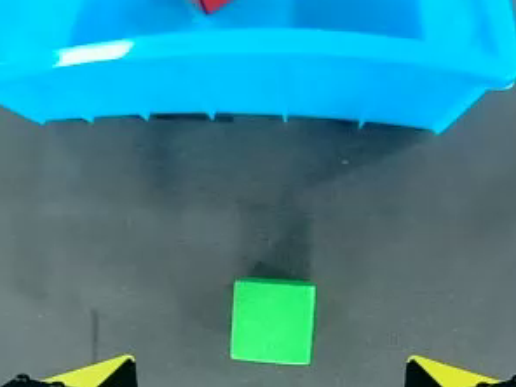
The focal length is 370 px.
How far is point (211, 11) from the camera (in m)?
0.17
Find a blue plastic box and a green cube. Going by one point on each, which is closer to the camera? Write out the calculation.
Blue plastic box: at (375, 11), depth ≈ 16.3 cm
Green cube: at (274, 309), depth ≈ 13.1 cm
Comparison: 13.1 < 16.3
Closer: green cube
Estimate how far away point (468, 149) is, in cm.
15.9
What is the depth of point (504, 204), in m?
0.16
